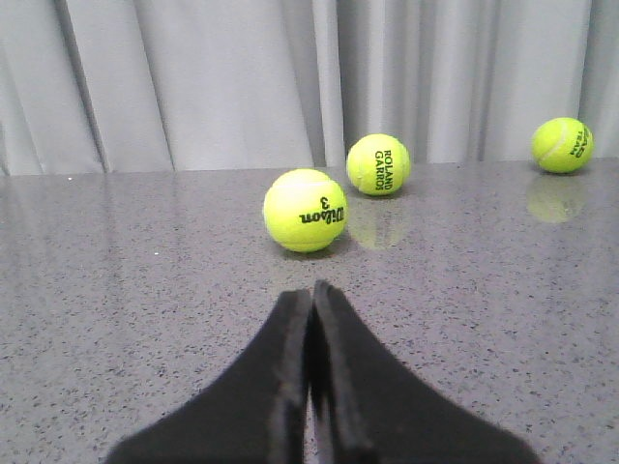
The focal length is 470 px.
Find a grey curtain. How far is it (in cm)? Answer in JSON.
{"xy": [223, 78], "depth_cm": 62.7}
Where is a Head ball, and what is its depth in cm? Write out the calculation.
Position in the image: (561, 145)
Edges: (562, 117), (562, 173)
Apparent size = 173 - 117 = 56 px
Physical size ≈ 6.5 cm
Distance from the camera = focal length * physical size / apparent size = 470 * 6.5 / 56 = 54.6 cm
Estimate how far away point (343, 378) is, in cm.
7.7
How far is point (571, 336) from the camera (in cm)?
27.2
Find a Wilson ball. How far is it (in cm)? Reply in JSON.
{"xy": [305, 209], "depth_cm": 36.2}
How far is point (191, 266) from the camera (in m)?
0.388
